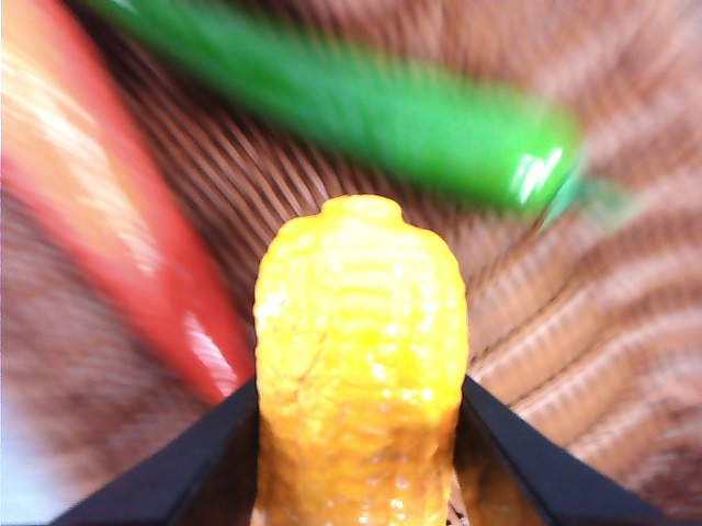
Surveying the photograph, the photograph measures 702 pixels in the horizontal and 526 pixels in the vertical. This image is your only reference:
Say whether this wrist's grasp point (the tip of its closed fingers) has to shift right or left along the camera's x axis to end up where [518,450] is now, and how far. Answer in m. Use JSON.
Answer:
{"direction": "right", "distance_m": 0.025}

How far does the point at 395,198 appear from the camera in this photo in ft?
0.568

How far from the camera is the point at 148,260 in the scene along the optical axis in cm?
14.7

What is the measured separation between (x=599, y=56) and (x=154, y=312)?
154 mm

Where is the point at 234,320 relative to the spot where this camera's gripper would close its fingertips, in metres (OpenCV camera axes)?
(-0.043, -0.011, 0.044)

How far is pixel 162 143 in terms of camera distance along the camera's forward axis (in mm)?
170

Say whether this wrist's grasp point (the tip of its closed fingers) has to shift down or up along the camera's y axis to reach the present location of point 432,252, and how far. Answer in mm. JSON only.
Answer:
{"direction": "up", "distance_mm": 32}

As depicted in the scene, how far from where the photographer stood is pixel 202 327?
15.7cm

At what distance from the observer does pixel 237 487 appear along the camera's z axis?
0.096 meters

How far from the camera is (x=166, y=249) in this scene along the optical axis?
0.149 meters

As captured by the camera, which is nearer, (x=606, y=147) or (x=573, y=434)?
(x=606, y=147)

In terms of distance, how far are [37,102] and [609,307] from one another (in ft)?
0.588

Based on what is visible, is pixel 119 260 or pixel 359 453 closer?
pixel 359 453

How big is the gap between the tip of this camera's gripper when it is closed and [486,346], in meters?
0.069

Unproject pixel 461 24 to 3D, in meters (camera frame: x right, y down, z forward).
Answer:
(0.031, -0.072, 0.150)

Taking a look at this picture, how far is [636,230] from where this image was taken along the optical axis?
0.161 meters

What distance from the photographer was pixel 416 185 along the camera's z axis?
0.154 m

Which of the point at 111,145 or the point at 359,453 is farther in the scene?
the point at 111,145

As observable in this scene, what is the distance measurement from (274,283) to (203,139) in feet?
0.321

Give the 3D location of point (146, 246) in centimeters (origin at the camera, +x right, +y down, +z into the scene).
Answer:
(-6.2, -0.5, 14.6)

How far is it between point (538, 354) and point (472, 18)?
4.40 inches

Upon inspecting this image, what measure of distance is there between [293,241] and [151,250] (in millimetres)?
70

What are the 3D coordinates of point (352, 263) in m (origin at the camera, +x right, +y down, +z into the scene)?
(-0.001, 0.000, 0.090)

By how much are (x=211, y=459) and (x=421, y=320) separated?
4.3 cm

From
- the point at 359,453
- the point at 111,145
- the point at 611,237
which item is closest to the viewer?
the point at 359,453

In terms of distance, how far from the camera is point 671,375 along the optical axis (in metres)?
0.168

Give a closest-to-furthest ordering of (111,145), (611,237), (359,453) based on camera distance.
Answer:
(359,453)
(111,145)
(611,237)
